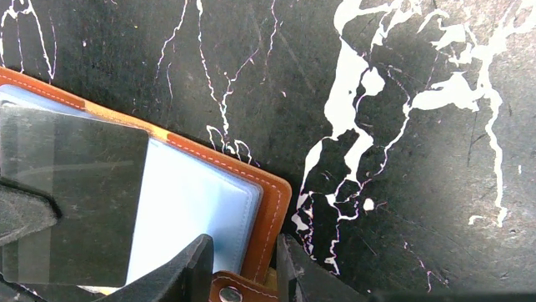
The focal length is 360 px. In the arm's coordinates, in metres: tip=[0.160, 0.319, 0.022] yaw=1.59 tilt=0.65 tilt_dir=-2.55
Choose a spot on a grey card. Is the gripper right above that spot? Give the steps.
Grey card: pixel (75, 156)
Going straight down, the gripper lands at: (242, 242)
Offset right in the image ≈ -0.072 m
Offset up in the image ≈ 0.032 m
Image right, in the arm's axes = (cos(yaw), sin(yaw)) = (cos(1.59), sin(1.59)) = (-0.019, 1.000)
Image up, in the arm's axes = (-sin(yaw), cos(yaw)) = (-1.000, -0.019)
Move = offset right × image right + offset up × image up = -0.072 × (-0.019, 1.000) + 0.032 × (-1.000, -0.019) = (-0.031, -0.073) m
New position = tip + move = (0.160, 0.319) + (-0.031, -0.073) = (0.129, 0.246) m
Length of the move = √((-0.031)² + (-0.073)²) = 0.079 m
Lined up (within 0.02 m)? 0.079 ≥ 0.02, so no
